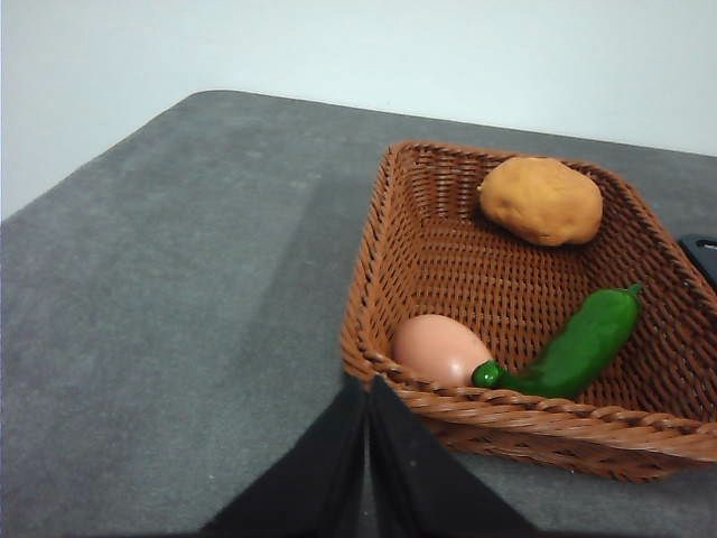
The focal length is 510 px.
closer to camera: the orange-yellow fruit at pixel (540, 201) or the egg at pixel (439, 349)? the egg
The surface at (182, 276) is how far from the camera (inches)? 13.5 inches
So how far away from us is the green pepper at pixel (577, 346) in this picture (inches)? 10.5 inches
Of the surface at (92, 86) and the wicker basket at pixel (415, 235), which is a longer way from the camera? the surface at (92, 86)
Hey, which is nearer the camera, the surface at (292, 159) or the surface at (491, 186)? the surface at (491, 186)
